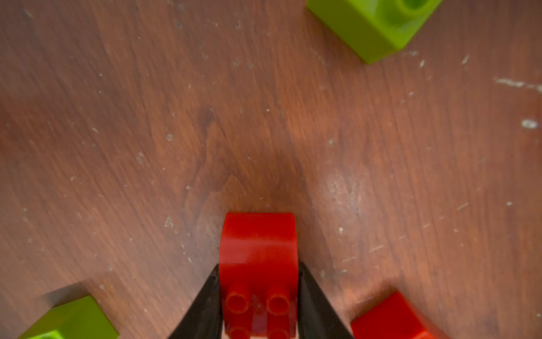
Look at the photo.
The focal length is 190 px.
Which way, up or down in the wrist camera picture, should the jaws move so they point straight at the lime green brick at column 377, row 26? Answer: up
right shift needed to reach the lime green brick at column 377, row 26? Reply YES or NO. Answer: YES
